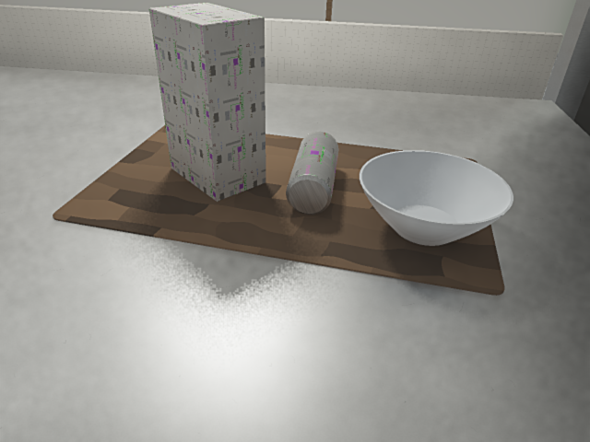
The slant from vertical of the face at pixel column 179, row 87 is 0 deg.
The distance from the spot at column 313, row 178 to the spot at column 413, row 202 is 5.2 inches.
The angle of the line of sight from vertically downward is 56 deg.
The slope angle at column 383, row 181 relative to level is 52 deg.
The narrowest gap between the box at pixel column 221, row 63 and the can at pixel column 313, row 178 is 1.4 inches.
